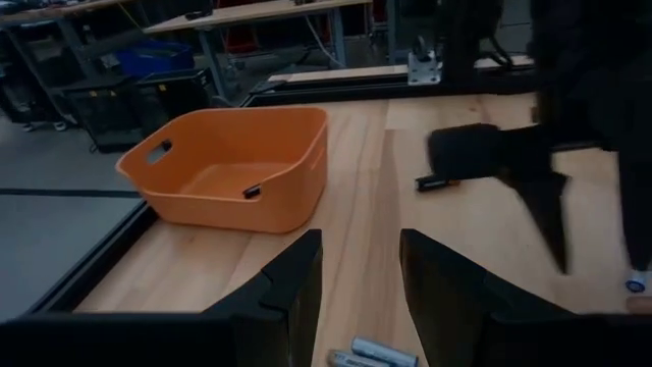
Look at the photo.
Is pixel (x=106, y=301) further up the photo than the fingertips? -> no
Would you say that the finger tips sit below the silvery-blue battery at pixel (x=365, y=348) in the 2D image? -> no
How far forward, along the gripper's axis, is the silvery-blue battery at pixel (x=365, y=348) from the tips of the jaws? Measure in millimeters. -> 70
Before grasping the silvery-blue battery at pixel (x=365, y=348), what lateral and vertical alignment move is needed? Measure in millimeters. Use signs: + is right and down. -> (14, 118)
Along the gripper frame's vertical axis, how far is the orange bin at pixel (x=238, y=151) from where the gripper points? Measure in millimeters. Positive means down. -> 49
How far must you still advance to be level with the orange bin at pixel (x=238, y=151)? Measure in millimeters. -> 326
